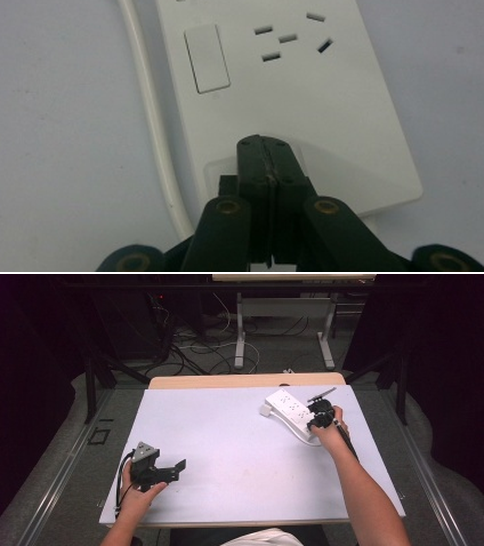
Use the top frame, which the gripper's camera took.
What's the straight distance from the power strip at (287, 84) over to the flat rectangular rocker switch at (206, 58)? Roughly is fine.
Between the power strip at (287, 84) and the flat rectangular rocker switch at (206, 58), the distance is 3 centimetres.

